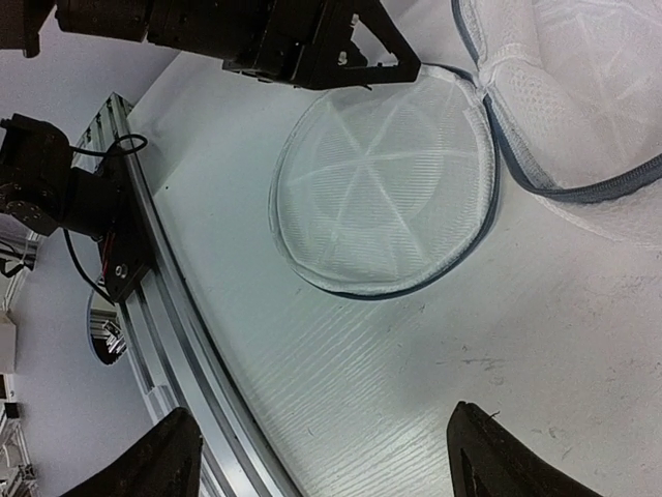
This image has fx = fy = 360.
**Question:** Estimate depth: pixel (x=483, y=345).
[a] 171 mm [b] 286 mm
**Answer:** a

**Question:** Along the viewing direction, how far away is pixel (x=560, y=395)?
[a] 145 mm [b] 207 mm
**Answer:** a

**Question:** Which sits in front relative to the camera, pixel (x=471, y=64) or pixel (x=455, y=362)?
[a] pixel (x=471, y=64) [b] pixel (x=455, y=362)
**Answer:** b

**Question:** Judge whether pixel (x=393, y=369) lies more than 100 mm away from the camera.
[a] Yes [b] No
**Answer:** a

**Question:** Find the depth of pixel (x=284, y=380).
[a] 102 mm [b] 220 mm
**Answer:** b

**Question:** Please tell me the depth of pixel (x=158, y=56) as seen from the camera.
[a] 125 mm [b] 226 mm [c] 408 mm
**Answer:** c

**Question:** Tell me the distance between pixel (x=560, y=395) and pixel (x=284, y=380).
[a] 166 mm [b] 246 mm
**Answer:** a

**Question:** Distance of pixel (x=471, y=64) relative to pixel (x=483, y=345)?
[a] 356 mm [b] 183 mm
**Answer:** b

